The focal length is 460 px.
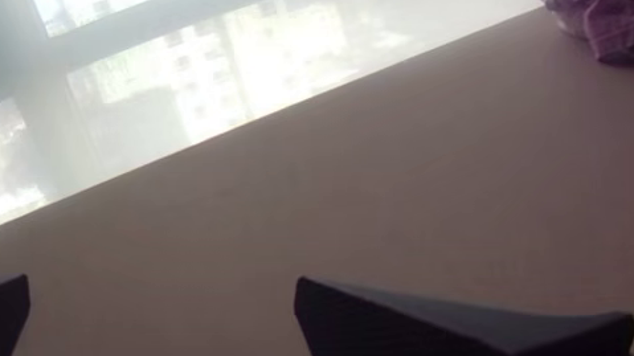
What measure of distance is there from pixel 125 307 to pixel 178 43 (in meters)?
0.496

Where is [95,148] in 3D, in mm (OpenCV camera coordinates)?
(-336, -46, 640)

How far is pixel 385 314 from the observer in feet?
0.258

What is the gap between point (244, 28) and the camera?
0.696 m

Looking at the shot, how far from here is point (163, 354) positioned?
22.7 cm

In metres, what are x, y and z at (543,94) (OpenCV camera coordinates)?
(0.233, -0.077, 0.412)

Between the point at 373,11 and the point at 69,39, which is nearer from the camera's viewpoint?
the point at 69,39

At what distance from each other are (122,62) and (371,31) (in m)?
0.439

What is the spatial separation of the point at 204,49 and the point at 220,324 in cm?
53.1

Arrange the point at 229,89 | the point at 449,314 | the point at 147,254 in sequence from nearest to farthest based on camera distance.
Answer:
1. the point at 449,314
2. the point at 147,254
3. the point at 229,89

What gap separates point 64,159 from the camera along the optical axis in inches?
24.46

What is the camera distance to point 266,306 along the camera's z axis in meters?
0.250

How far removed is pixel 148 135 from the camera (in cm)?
67.2

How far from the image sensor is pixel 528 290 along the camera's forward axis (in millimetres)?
223

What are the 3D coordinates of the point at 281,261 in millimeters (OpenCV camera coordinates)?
(-21, 52, 283)

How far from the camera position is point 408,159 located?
36.2cm

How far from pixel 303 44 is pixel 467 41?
285 mm

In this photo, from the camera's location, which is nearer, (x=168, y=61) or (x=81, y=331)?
(x=81, y=331)

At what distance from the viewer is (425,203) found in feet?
1.013

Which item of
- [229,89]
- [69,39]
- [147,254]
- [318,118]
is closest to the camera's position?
[147,254]

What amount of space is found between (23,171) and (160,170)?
1.084 feet

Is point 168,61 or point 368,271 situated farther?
point 168,61

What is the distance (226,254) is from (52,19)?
49.2 centimetres
